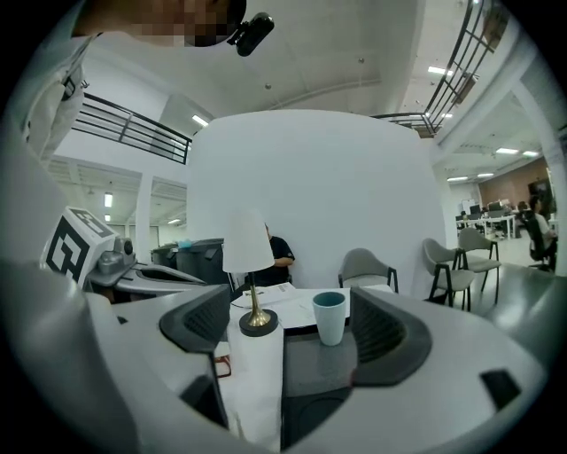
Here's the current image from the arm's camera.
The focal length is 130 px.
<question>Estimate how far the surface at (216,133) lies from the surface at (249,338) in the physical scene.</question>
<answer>approx. 3.25 metres</answer>
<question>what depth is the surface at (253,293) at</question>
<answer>approx. 0.39 metres</answer>
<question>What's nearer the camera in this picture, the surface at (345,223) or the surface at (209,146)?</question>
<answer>the surface at (345,223)</answer>
